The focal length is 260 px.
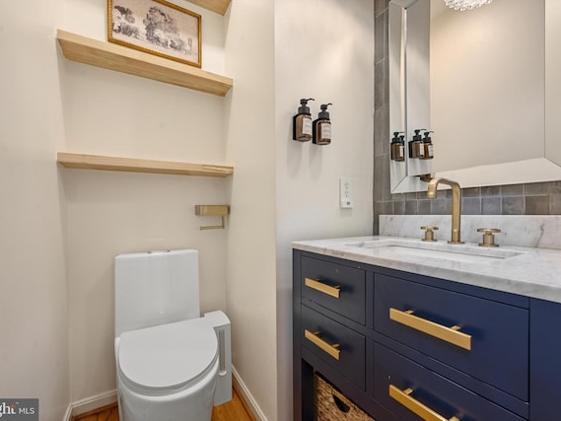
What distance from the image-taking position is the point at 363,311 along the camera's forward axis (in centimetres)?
83

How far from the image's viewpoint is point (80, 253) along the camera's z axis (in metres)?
1.45

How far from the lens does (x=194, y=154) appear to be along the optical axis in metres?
1.75

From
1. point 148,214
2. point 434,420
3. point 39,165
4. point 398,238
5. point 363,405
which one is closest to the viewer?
point 434,420

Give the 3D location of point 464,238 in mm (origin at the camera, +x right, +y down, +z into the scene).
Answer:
(778, 116, 1097)

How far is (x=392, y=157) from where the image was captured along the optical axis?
1.38 metres

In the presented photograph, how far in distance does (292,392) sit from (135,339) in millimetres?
780

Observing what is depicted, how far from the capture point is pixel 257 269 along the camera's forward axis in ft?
4.57

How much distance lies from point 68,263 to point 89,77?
1.01m

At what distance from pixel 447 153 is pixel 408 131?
0.24 m

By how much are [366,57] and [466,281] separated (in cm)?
138

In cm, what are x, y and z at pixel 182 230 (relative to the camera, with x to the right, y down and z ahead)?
(-63, 13, 172)

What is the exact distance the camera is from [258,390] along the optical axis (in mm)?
1403

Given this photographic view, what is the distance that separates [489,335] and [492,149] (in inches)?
32.6

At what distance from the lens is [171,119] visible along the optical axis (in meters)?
1.69

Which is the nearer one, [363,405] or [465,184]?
[363,405]

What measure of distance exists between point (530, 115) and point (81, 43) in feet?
6.38

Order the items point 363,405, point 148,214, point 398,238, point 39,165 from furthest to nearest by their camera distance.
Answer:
point 148,214, point 398,238, point 39,165, point 363,405

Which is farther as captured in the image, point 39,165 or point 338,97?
point 338,97

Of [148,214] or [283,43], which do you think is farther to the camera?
[148,214]

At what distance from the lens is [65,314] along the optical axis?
1.37 metres

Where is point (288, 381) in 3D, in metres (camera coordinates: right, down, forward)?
(0.04, 0.80, 1.24)

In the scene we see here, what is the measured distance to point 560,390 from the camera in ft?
1.49
